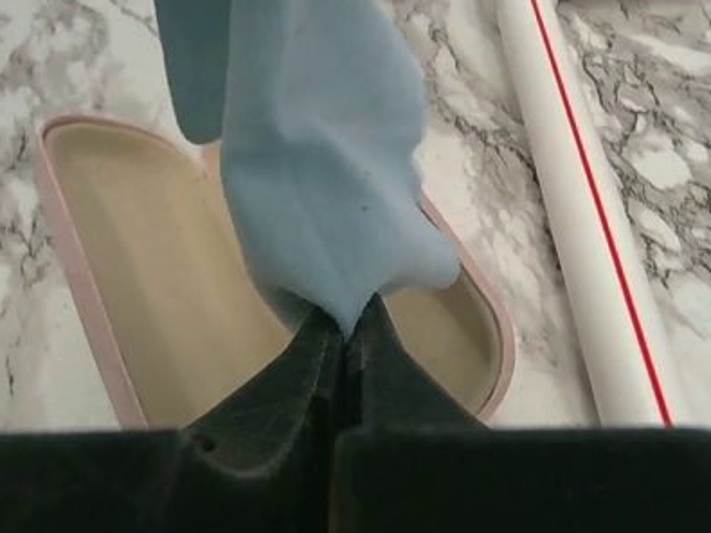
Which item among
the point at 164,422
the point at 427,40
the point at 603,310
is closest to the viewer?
the point at 164,422

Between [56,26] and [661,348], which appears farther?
[56,26]

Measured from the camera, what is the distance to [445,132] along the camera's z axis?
28.7cm

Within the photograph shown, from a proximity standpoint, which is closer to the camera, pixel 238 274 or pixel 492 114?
pixel 238 274

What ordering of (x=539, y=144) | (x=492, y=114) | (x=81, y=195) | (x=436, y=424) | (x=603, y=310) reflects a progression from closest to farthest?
(x=436, y=424), (x=603, y=310), (x=81, y=195), (x=539, y=144), (x=492, y=114)

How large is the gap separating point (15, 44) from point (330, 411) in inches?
12.31

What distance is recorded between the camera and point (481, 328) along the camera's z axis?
0.190 metres

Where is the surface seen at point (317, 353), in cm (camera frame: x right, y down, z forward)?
(-0.6, 1.3, 10.9)

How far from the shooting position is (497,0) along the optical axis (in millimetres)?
303

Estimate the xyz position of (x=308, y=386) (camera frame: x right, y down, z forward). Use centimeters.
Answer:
(-0.6, 1.6, 9.5)

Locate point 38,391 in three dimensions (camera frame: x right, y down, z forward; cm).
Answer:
(-10.0, 3.9, 22.9)

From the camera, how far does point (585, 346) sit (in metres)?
0.212

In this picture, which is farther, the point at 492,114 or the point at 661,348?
the point at 492,114

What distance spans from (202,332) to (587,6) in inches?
9.43

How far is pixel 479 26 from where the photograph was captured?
0.326m

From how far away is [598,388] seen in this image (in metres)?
0.204

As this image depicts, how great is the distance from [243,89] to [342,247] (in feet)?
0.104

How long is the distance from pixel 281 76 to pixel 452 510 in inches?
3.82

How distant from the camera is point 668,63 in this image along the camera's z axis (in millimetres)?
307

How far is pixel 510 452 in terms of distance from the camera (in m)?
0.033

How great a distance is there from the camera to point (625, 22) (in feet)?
1.065
